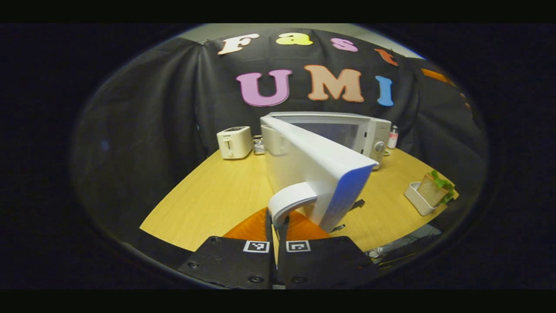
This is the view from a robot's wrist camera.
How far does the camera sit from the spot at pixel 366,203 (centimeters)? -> 29.2cm or so.
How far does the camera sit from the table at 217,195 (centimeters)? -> 35.6cm or so.
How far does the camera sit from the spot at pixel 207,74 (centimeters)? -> 59.9cm or so.
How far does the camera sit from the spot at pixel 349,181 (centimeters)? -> 8.1cm or so.
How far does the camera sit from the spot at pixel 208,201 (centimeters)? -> 32.8cm or so.
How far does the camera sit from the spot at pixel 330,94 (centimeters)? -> 66.9cm or so.
